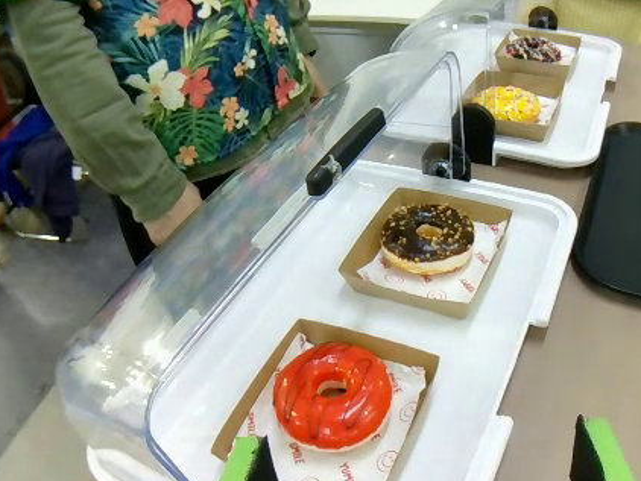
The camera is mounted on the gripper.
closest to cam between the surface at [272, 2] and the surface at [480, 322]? the surface at [480, 322]
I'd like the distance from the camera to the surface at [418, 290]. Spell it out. five hundred eleven millimetres
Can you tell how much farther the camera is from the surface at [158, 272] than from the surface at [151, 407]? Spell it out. ninety-one millimetres
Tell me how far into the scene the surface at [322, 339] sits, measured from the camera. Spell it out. four hundred seventy-seven millimetres
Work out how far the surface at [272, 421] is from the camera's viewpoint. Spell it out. four hundred thirty millimetres
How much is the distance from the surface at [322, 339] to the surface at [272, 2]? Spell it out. five hundred thirty millimetres
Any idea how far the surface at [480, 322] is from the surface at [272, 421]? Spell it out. two hundred four millimetres
